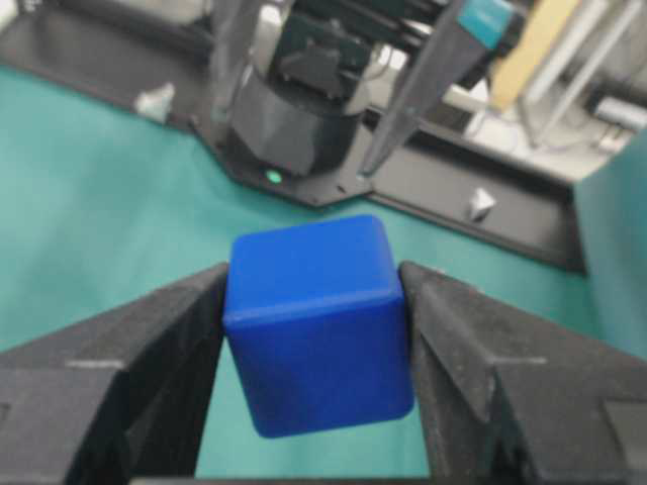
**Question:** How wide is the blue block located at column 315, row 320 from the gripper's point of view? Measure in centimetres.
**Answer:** I'd put it at 4 centimetres.

